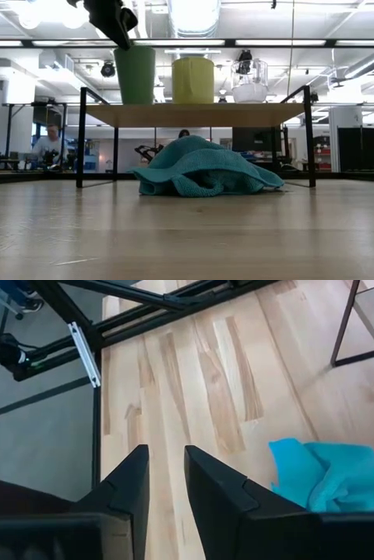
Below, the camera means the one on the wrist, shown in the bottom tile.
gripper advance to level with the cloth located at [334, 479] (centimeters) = 16
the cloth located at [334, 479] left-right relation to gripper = right
